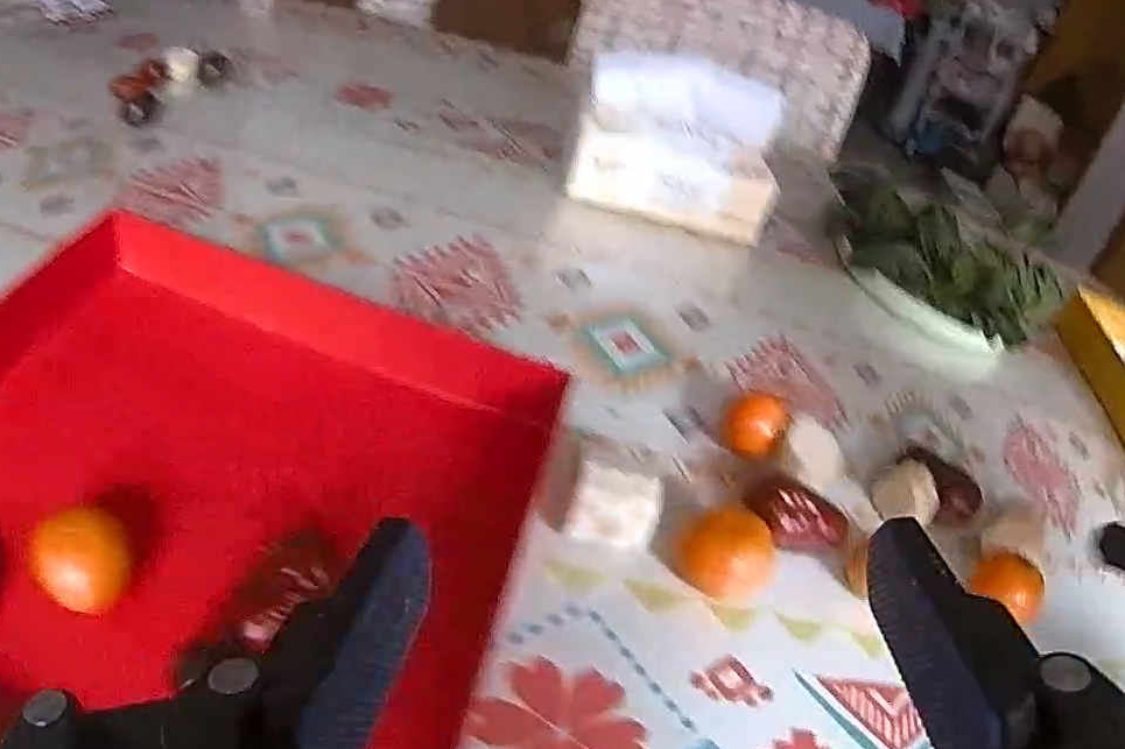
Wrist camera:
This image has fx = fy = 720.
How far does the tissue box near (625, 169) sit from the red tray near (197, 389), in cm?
About 29.9 cm apart.
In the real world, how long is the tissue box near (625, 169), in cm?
I'd guess 14.2 cm.
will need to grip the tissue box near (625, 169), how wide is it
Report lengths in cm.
Roughly 5.3 cm.
